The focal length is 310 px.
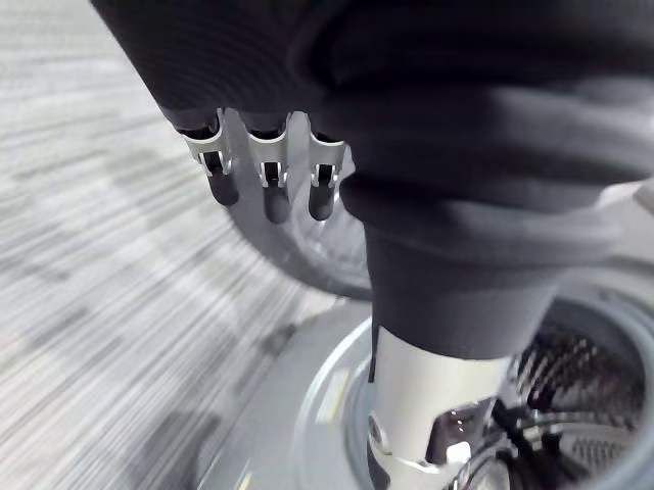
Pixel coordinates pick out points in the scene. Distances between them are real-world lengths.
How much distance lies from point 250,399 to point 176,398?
0.131 m

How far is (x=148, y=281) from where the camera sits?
53.6 centimetres

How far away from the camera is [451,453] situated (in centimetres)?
9.9

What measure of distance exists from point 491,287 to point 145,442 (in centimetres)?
57.3

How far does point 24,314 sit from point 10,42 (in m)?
0.482

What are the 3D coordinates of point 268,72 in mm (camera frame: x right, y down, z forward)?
(-13, -37, 63)

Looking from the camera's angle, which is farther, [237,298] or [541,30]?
[237,298]

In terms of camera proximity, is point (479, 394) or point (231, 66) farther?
point (479, 394)

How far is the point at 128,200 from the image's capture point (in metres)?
0.560

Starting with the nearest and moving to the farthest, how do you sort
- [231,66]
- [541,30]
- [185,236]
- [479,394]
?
[541,30]
[231,66]
[479,394]
[185,236]

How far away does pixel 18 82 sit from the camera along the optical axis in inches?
19.98

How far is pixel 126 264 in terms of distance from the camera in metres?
0.523

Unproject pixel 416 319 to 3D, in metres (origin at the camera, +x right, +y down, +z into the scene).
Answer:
(0.020, 0.015, 0.073)

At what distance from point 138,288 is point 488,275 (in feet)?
1.924

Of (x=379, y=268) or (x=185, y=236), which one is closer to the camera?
(x=379, y=268)

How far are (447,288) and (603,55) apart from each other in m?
0.043

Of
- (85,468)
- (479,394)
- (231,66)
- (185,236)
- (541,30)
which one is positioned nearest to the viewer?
(541,30)

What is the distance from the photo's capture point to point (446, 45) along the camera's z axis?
4.5 cm

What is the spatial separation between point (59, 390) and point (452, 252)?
564mm

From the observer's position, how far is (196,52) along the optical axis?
0.061 metres

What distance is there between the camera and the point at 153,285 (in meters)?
0.539

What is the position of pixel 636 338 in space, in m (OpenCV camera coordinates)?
(0.323, 0.087, 0.325)

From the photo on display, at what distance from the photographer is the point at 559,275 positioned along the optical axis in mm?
63
